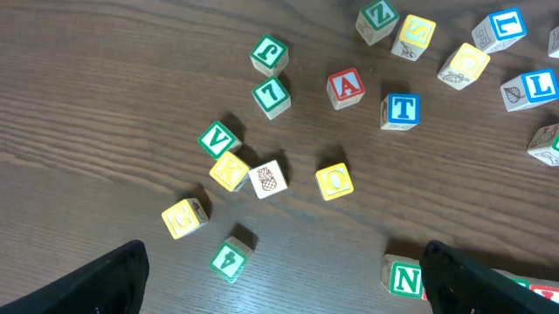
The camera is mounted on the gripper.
What does the yellow block at pixel (417, 27) measure across, in centimetres? Roughly is fine. 3
How much is the width of the blank yellow cube at pixel (185, 217), in centimetres? Roughly is fine. 4
How wide do my fingers need to spread to hold the yellow-faced cube at pixel (333, 177), in centimetres? Roughly is fine. 3
How far away does the yellow block at pixel (417, 27) sit from the point where this was shot, in centimetres? Roughly is fine. 29
Checking: how far is the yellow block at pixel (417, 27) from the yellow-faced cube at pixel (333, 177), in centimetres? Roughly is fine. 18
